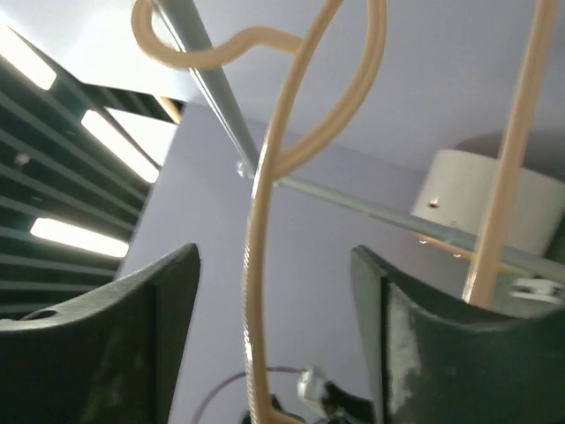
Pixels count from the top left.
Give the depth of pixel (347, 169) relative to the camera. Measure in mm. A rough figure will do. about 901 millimetres
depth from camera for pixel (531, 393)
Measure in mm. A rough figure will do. about 45 millimetres
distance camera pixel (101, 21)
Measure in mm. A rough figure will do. about 665 millimetres
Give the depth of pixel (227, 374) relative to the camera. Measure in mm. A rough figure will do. about 828 millimetres
